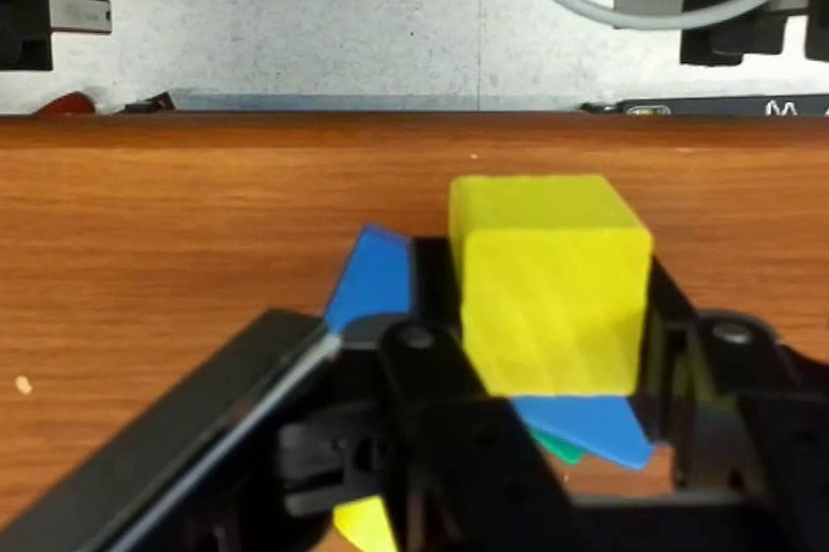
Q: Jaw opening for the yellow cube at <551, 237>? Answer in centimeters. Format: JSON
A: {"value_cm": 3.0}
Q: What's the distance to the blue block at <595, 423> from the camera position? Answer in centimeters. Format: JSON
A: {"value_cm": 21.5}
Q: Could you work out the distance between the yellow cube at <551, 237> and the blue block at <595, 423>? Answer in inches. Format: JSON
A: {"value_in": 3.5}
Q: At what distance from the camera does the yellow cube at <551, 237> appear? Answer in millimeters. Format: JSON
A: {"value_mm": 144}
